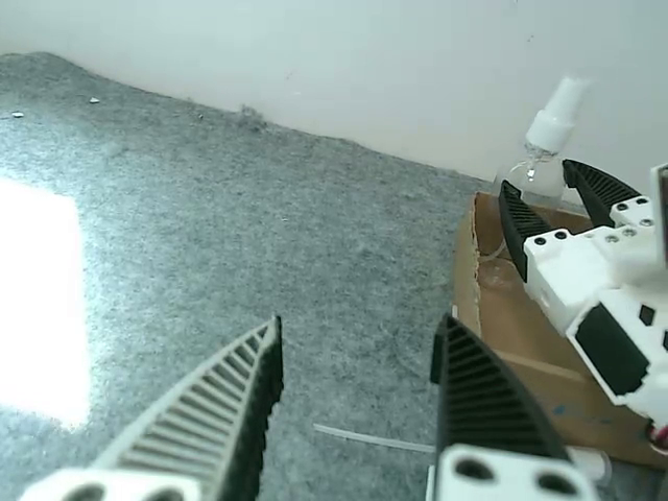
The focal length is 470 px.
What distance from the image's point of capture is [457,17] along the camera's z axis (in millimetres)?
382

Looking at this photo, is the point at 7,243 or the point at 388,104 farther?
the point at 388,104

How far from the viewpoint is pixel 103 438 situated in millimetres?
209

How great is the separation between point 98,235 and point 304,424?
0.18 m

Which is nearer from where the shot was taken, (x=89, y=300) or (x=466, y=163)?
(x=89, y=300)

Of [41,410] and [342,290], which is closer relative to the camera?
[41,410]

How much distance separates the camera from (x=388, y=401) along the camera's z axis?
0.24 m

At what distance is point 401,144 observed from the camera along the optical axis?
0.47 metres

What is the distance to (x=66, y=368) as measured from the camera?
0.23m

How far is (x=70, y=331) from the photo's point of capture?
0.821ft

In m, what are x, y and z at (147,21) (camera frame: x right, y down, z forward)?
(-0.182, -0.228, 0.463)

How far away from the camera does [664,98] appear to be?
0.38 meters

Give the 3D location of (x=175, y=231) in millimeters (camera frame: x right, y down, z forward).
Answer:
(-106, -16, 316)

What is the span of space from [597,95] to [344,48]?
0.714 ft

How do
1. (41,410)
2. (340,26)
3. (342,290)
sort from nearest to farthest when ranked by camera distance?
1. (41,410)
2. (342,290)
3. (340,26)

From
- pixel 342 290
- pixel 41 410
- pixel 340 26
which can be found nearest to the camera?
pixel 41 410

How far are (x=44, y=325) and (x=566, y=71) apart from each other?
413 mm

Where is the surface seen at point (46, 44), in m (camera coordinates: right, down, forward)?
(-0.313, -0.229, 0.513)

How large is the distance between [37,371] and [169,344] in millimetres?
63

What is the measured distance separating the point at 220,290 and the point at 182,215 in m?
0.08

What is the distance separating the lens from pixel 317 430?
0.727 feet

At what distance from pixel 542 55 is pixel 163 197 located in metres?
0.32

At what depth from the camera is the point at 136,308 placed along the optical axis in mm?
265
